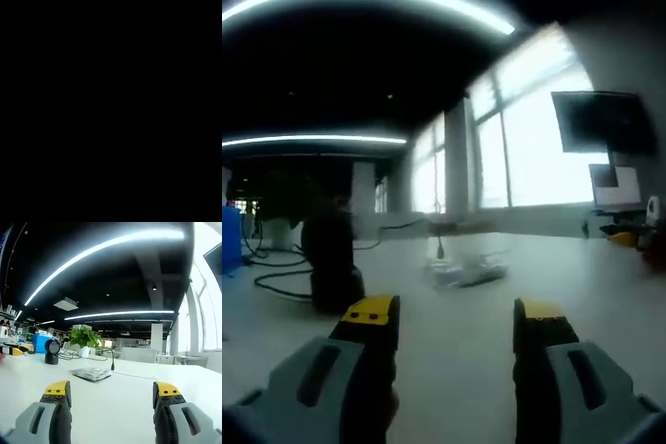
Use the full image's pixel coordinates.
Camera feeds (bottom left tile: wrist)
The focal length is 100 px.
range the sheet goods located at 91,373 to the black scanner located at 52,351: 0.25 meters
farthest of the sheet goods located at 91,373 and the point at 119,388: the sheet goods located at 91,373
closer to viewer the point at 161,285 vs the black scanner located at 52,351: the black scanner located at 52,351
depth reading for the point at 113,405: 0.17 meters
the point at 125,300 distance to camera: 3.51 meters
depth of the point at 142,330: 5.49 meters
